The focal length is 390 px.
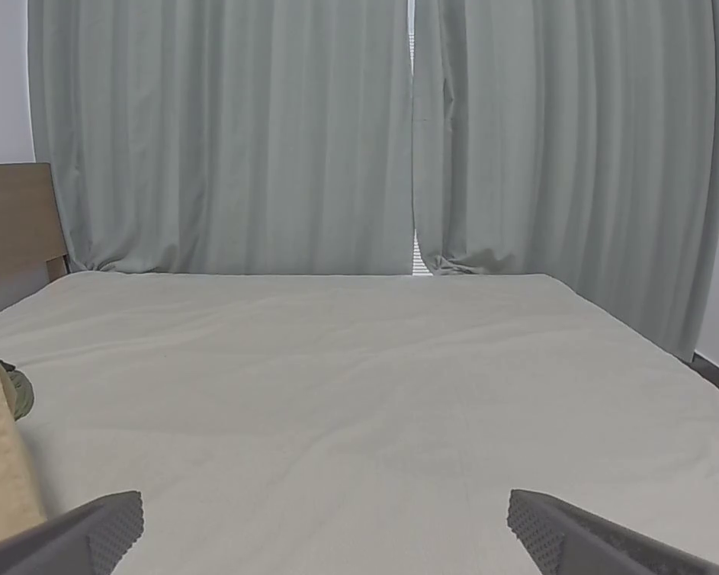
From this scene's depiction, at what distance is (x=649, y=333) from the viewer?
1511 mm

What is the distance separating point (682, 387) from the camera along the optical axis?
0.67 meters

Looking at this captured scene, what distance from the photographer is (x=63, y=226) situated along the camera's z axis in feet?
4.44

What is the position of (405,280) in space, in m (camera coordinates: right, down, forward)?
(0.161, -0.026, 1.392)

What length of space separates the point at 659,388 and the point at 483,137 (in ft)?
3.20

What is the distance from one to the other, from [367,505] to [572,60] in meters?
1.55

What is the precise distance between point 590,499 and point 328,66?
1379mm

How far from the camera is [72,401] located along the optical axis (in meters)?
0.59

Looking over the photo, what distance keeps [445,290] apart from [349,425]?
2.569 ft

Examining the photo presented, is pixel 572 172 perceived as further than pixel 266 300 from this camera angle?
Yes

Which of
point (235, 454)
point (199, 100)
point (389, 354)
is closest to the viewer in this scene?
point (235, 454)

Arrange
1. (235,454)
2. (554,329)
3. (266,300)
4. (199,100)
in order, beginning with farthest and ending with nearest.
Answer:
(199,100), (266,300), (554,329), (235,454)

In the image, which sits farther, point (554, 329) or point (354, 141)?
point (354, 141)

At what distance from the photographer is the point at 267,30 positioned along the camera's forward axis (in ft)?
3.99

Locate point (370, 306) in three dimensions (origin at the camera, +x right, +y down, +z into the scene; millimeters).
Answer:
(33, 52, 1114)

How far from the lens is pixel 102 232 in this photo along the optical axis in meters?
1.40

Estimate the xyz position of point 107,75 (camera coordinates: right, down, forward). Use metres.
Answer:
(-0.946, -0.824, 1.225)

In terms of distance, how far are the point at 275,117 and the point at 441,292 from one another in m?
0.82

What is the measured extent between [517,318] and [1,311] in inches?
64.98

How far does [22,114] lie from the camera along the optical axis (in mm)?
1179

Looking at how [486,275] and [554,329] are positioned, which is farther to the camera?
[486,275]

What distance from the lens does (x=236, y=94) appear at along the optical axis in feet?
4.21

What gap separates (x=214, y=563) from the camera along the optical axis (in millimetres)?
336
